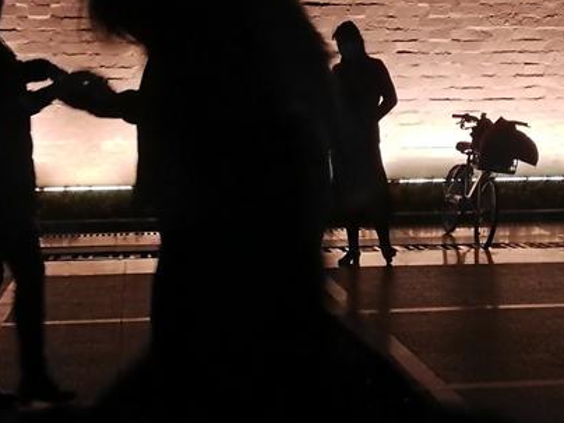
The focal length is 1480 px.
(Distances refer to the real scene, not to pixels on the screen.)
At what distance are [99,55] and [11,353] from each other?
765 cm

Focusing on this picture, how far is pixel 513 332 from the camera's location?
27.5ft

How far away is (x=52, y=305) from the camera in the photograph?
9726 mm

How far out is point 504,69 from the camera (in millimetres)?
16014

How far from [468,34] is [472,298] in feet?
21.9

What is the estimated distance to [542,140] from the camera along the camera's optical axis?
637 inches

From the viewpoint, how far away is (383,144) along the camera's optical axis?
1589cm

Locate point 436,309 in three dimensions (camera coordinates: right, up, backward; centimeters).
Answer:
(97, -61, -931)

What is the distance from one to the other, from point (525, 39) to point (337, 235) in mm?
3659

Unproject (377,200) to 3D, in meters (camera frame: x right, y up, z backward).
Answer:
(0.15, 0.02, -2.34)

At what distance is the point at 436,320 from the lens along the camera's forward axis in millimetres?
8850

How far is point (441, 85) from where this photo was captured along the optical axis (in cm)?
1594

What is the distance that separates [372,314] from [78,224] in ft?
20.1

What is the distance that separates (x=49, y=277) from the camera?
1130cm

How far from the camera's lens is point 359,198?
88.5 inches

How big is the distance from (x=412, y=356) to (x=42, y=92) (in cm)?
412

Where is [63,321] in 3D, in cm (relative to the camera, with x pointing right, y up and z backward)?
(-132, -66, -900)

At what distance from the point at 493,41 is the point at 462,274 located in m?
5.48
